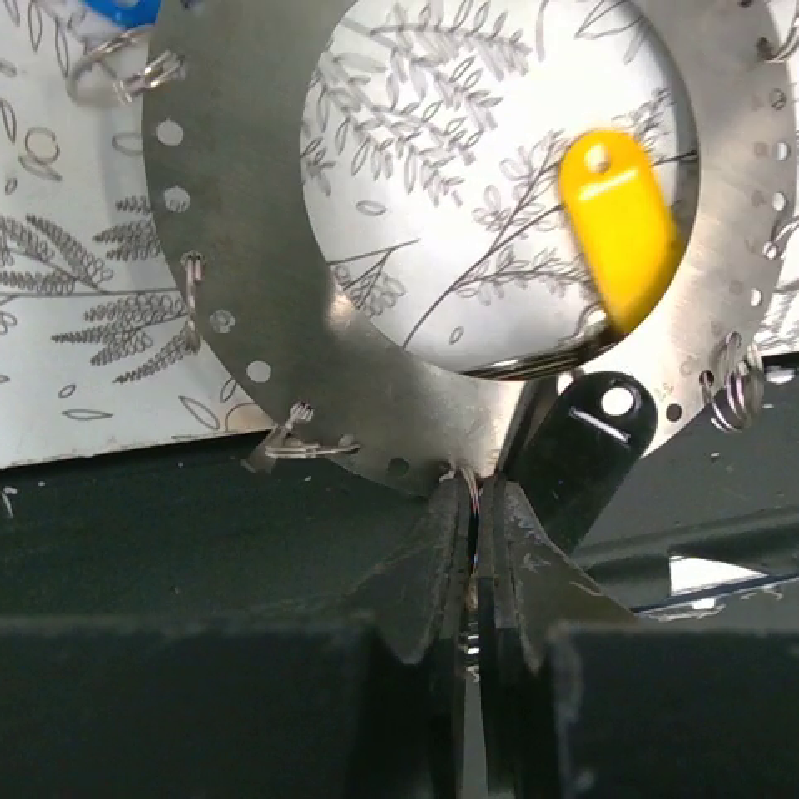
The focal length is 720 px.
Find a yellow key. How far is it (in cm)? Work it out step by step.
Pixel: (616, 207)
Edge pixels: (588, 134), (654, 305)
Size in pixels = sqrt((654 - 588)^2 + (305 - 134)^2) = 183 px
True size: about 4.1 cm
Distance from the camera = focal length * true size / size in pixels = 720 * 4.1 / 183 = 16.1 cm
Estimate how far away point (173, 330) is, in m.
0.150
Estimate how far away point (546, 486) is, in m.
0.152
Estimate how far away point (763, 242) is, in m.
0.168
